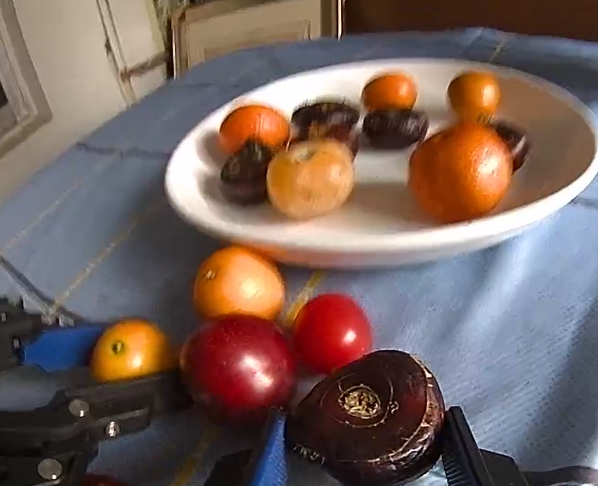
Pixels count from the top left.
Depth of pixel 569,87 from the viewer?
roughly 0.336 m

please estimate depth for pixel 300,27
roughly 1.163 m

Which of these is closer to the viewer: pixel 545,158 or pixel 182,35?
pixel 545,158

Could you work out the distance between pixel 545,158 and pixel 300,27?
roughly 1.120 m

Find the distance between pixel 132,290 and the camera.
roughly 0.229 m

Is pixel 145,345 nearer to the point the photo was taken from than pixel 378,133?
yes

